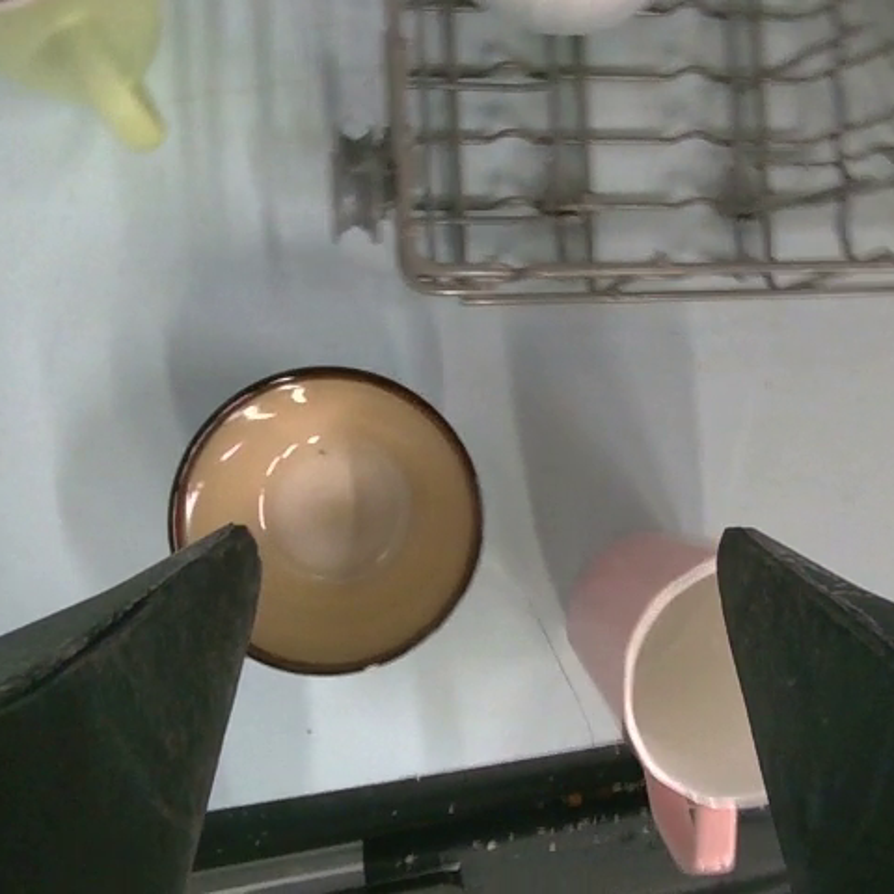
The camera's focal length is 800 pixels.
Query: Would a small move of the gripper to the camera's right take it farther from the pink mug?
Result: no
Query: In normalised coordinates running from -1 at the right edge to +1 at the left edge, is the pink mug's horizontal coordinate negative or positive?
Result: negative
